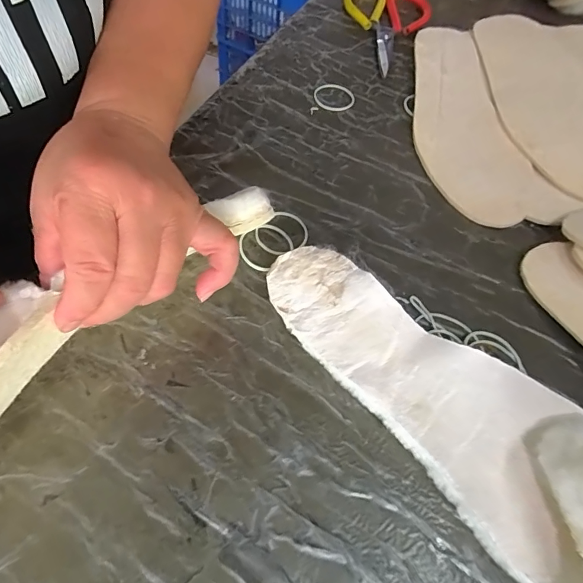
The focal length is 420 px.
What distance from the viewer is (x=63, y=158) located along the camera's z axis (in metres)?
0.182

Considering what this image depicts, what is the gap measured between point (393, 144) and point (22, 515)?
1.281 ft

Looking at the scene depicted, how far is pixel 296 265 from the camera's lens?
0.296 metres

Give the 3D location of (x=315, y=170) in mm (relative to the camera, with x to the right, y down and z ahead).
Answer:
(20, -108, 361)

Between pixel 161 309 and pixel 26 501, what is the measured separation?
0.126 m

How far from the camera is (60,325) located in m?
0.194

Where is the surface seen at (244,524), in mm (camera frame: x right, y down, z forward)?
(-26, 122, 235)

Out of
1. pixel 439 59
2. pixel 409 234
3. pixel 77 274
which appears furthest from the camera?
pixel 439 59

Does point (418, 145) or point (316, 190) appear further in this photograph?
point (418, 145)

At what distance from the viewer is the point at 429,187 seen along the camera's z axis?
0.374m

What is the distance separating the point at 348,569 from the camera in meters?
0.234

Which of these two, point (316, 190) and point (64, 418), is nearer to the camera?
point (64, 418)

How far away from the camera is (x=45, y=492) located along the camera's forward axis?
22.5 centimetres

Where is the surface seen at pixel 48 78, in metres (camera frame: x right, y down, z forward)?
(-0.138, -0.121, 0.214)

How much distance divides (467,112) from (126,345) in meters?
0.378

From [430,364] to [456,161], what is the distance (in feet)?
0.670

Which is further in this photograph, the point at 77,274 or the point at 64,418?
the point at 64,418

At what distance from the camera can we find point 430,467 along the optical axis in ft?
0.832

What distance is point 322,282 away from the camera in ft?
0.962

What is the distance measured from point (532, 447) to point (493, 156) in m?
0.249

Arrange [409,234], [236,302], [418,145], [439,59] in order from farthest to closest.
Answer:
1. [439,59]
2. [418,145]
3. [409,234]
4. [236,302]

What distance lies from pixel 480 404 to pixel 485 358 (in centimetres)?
2.8

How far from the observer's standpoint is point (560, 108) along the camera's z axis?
1.440 ft
